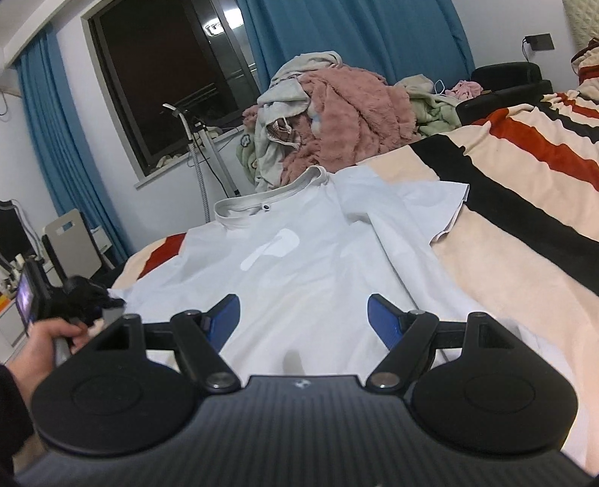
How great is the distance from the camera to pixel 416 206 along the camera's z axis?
0.364 m

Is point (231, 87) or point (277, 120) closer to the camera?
point (277, 120)

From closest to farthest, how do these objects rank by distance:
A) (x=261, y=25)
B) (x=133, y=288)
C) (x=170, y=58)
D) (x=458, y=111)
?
1. (x=133, y=288)
2. (x=458, y=111)
3. (x=261, y=25)
4. (x=170, y=58)

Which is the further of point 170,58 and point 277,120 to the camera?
point 170,58

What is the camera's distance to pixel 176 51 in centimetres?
139.5

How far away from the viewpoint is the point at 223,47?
142.9cm

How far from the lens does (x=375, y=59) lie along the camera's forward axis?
1.384 metres

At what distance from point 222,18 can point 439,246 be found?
1.901 m

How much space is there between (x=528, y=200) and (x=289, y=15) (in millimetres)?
1615

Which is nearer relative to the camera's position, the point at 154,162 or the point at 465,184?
the point at 465,184

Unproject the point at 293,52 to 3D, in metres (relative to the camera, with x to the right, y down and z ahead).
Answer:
(-0.041, -1.080, 1.327)

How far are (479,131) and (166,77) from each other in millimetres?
1817

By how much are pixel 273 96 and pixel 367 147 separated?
0.480 metres

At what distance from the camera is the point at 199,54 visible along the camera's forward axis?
1.433 meters

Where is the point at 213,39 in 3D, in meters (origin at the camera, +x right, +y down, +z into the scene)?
(-0.568, -1.309, 1.396)

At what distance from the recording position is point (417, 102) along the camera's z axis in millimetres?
1074

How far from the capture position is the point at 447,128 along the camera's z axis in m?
1.017

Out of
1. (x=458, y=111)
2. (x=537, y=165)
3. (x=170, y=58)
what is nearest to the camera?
(x=537, y=165)

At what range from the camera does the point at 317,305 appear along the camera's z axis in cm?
26.2

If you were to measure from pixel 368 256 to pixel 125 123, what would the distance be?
1.928 meters

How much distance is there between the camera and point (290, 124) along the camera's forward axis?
1.095 m

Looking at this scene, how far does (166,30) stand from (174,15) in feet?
0.400

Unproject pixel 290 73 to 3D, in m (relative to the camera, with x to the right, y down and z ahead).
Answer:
(-0.044, -0.792, 1.143)
